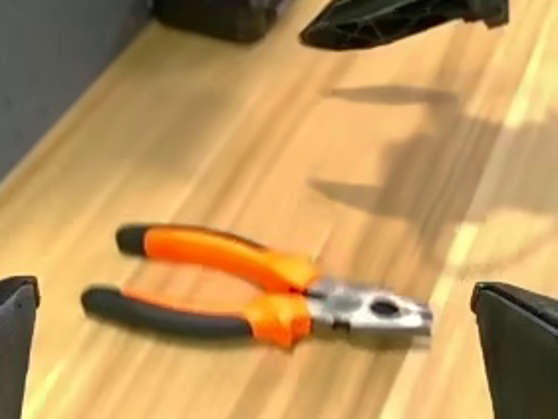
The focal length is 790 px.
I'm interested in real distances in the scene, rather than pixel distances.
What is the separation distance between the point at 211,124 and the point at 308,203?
0.083 meters

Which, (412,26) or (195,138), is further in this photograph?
(195,138)

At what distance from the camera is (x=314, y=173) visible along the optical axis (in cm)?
42.5

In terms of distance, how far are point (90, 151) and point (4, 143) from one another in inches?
1.88

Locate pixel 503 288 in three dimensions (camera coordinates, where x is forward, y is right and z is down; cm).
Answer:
(11.7, 3.2, 1.2)

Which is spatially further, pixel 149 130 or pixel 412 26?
pixel 149 130

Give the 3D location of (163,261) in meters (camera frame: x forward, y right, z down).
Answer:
(0.382, -0.058, 0.025)

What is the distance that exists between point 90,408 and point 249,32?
0.266m

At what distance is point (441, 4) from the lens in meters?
0.348

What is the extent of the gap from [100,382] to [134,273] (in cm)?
6.2

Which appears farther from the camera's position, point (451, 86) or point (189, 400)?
point (451, 86)

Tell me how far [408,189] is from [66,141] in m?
0.193

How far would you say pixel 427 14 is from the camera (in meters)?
0.353

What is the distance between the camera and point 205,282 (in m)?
0.373

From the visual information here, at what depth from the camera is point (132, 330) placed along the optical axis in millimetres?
354

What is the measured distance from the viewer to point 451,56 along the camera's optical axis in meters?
0.496

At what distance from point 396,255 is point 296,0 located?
0.750 ft

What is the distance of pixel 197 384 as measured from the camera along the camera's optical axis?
13.17 inches

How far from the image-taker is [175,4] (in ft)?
1.654

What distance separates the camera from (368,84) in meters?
0.477

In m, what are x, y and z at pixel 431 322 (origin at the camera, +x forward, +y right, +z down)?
(0.341, 0.065, 0.049)
